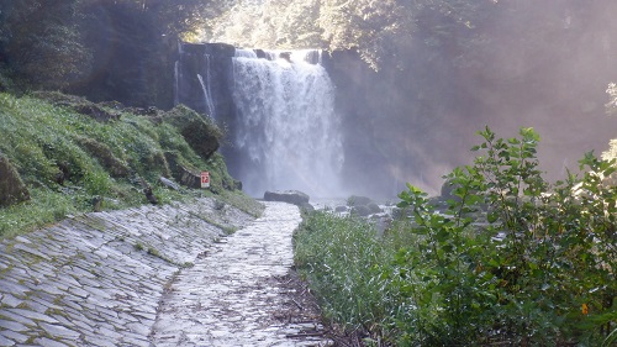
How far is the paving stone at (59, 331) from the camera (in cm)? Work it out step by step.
Edges: (39, 324), (79, 336)
Actual size ~ 32.9 cm
Apparent size = sqrt((79 - 39)**2 + (336 - 324)**2) = 42 px
Focal length ~ 660 px
Distance = focal length * actual size / apparent size = 660 * 32.9 / 42 = 517.0 cm
